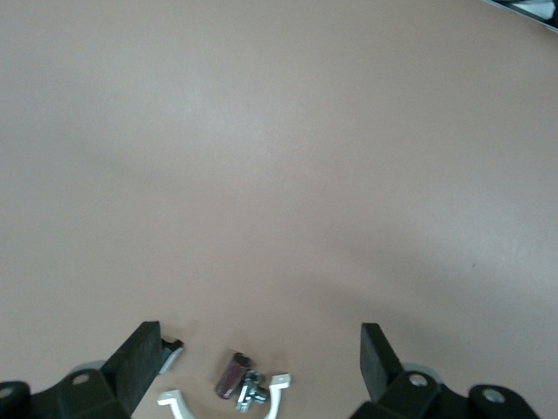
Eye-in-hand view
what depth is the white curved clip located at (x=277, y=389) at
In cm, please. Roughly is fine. 48 cm
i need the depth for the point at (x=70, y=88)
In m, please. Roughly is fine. 0.49 m
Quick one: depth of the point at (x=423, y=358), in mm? 476 mm
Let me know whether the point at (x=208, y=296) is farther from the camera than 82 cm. no
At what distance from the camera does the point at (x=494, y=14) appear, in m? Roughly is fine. 0.43 m
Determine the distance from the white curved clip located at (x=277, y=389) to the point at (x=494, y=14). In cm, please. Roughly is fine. 58 cm
